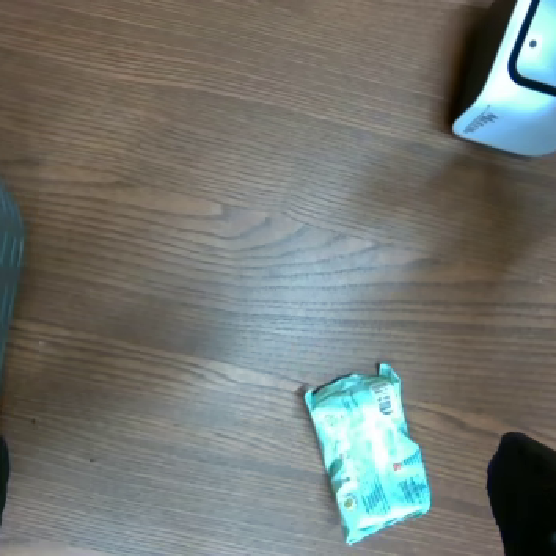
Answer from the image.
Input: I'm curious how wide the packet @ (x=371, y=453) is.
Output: Measured across, the packet @ (x=371, y=453) comes to 6.7 cm.
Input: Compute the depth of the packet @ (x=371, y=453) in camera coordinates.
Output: From the look of it, the packet @ (x=371, y=453) is 38.5 cm from the camera.
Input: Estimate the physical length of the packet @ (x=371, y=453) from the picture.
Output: The physical length of the packet @ (x=371, y=453) comes to roughly 11.3 cm.
